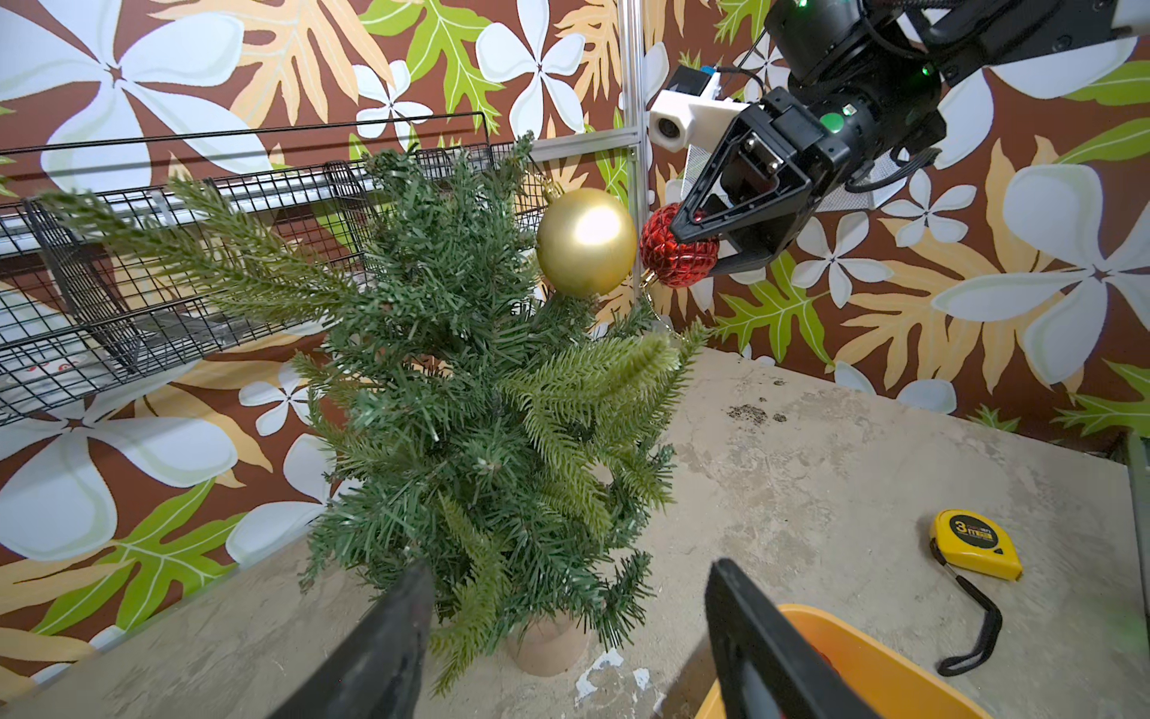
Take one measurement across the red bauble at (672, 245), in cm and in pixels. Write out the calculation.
Actual size ≈ 5.4 cm
Edge pixels: (647, 220), (704, 277)
Size in pixels = √((704 - 647)² + (277 - 220)²) = 81 px
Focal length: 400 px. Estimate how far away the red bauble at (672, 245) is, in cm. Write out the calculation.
Distance = focal length · actual size / size in pixels = 400 · 5.4 / 81 = 26.7 cm
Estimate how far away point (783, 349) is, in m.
0.78
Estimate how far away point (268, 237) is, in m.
0.16
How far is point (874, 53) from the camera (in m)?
0.27
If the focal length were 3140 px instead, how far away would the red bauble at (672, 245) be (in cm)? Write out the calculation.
Distance = focal length · actual size / size in pixels = 3140 · 5.4 / 81 = 209.3 cm
